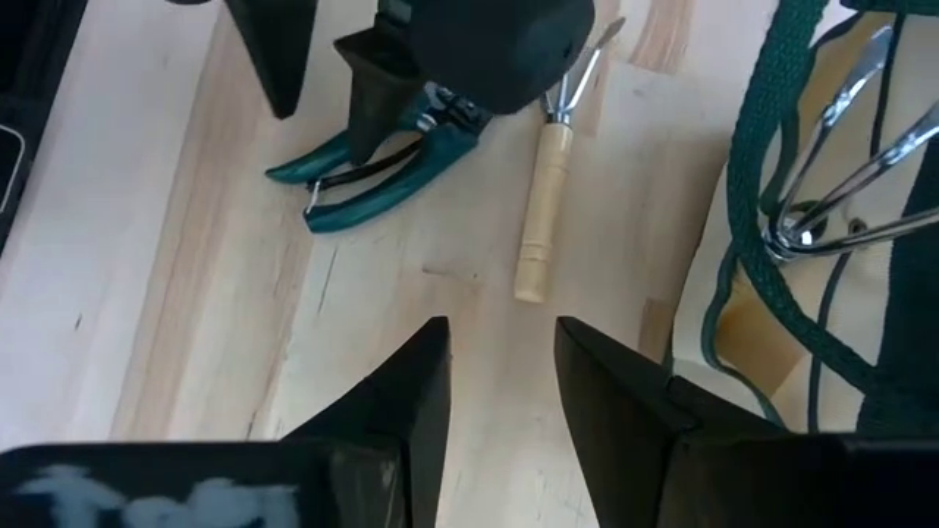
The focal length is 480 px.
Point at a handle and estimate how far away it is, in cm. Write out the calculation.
Location: (555, 140)
Opposite edges: (527, 301), (559, 124)
Size in pixels = √((559 − 527)² + (301 − 124)²) = 180 px
True size ≈ 9.5 cm
Distance = focal length × true size / size in pixels = 480 × 9.5 / 180 = 25.3 cm
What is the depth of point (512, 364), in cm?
24.9
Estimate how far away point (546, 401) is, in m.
0.250
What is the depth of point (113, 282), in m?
0.231
